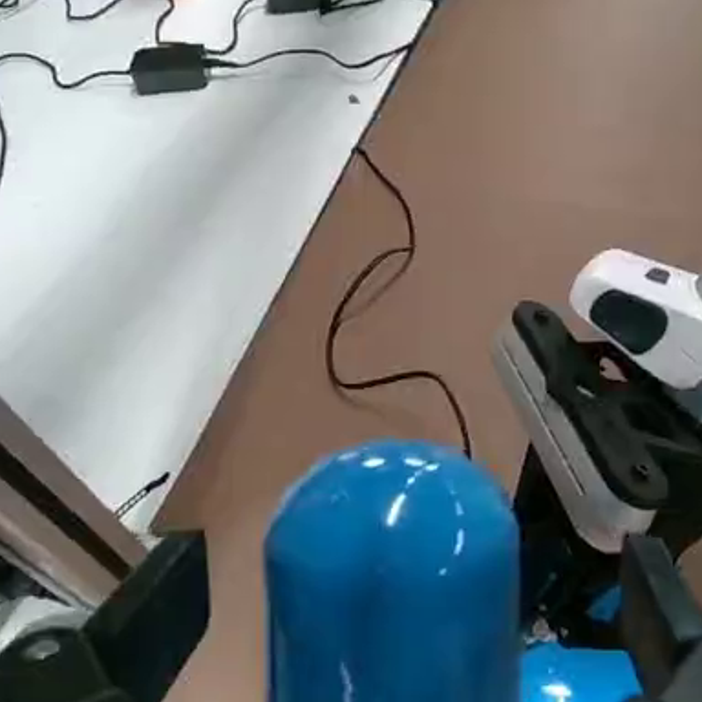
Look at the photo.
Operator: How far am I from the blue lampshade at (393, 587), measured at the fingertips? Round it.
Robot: Roughly 4 centimetres
